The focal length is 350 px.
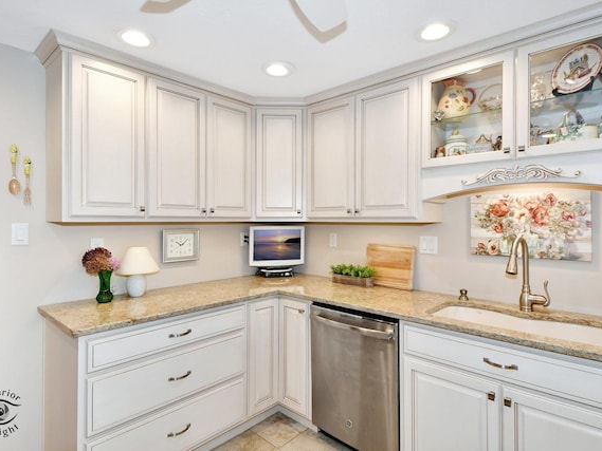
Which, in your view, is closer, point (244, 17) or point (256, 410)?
point (244, 17)

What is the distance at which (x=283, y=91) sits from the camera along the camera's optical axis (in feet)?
8.36

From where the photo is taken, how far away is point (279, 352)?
2.37m

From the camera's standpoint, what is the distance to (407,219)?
2.15 meters

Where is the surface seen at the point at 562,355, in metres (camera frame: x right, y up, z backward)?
(1.02, -0.51, -1.36)

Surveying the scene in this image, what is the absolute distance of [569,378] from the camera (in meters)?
1.34

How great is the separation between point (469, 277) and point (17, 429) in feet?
8.88

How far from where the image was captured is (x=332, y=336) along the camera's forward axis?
6.80 feet

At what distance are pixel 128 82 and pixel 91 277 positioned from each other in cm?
119

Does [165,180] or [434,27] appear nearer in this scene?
[434,27]

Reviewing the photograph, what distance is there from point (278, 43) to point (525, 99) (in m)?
1.28

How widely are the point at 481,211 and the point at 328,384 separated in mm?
1399

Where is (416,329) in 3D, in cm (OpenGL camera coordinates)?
(58, -52, -175)

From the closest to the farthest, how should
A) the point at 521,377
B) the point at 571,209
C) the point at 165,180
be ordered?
1. the point at 521,377
2. the point at 571,209
3. the point at 165,180

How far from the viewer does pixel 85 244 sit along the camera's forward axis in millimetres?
2111

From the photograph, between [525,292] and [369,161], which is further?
[369,161]

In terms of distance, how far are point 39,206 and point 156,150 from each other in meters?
0.70

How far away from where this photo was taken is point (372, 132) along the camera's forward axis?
7.54 feet

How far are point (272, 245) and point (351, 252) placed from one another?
655 millimetres

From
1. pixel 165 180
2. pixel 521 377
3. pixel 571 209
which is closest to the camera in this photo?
pixel 521 377

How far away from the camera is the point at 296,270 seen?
3.11 m

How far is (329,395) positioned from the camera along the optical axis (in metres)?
2.11

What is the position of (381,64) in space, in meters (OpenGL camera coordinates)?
(0.49, 0.98, -2.12)
